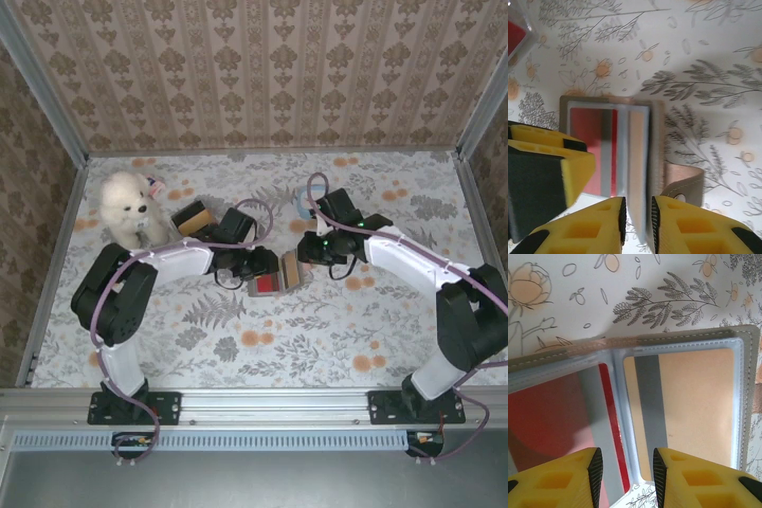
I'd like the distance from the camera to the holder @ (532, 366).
approx. 92 mm
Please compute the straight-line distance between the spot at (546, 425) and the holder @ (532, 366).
approx. 30 mm
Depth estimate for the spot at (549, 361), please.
approx. 96 mm
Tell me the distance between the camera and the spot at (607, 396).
approx. 121 mm
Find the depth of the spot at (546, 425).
approx. 100 mm
